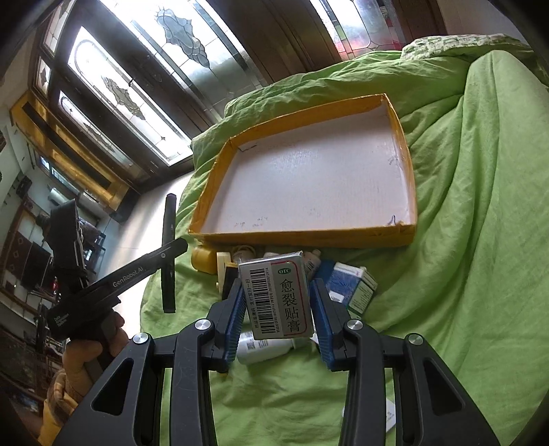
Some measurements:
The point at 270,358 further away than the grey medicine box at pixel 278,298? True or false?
True.
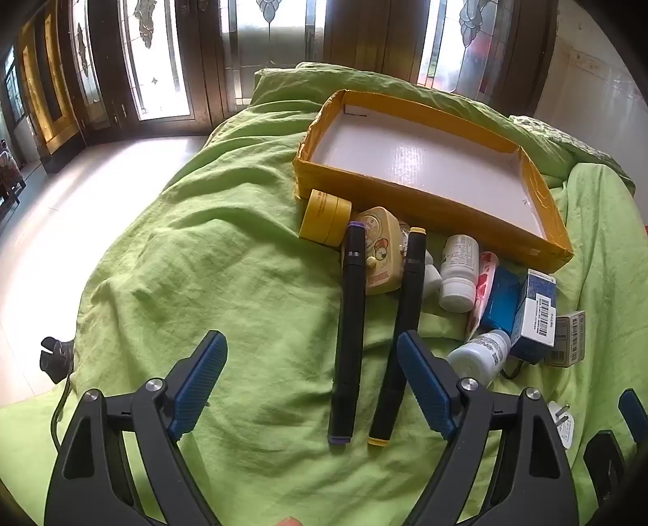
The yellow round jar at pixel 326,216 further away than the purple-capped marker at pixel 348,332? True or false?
True.
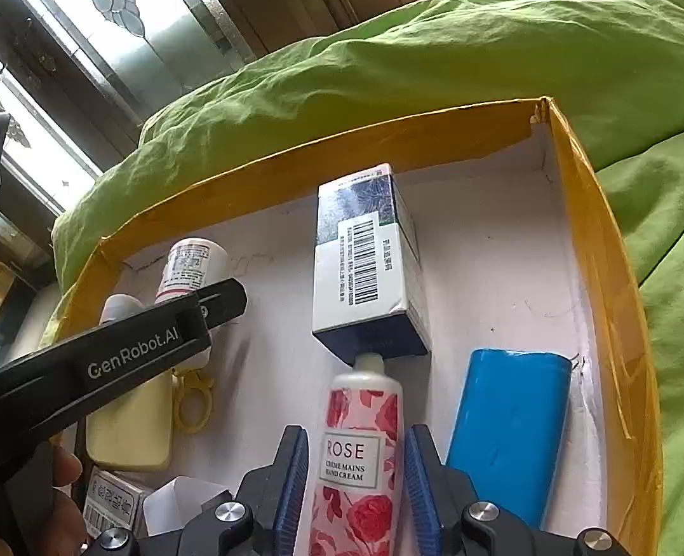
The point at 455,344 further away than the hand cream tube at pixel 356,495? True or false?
True.
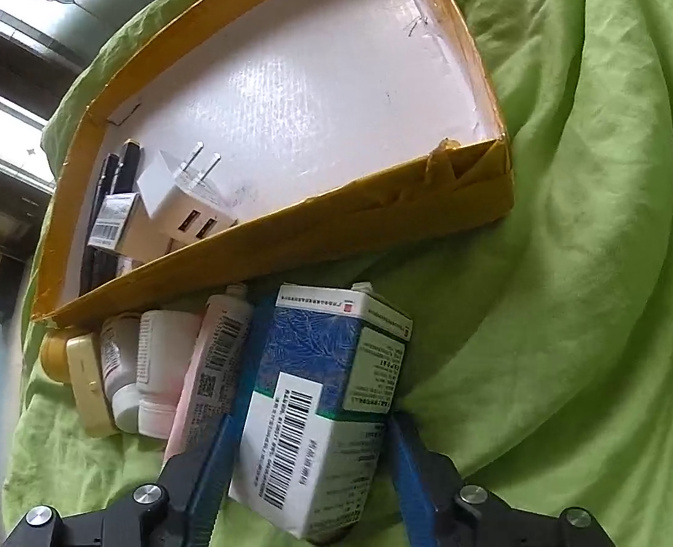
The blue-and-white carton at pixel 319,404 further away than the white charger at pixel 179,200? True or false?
False.
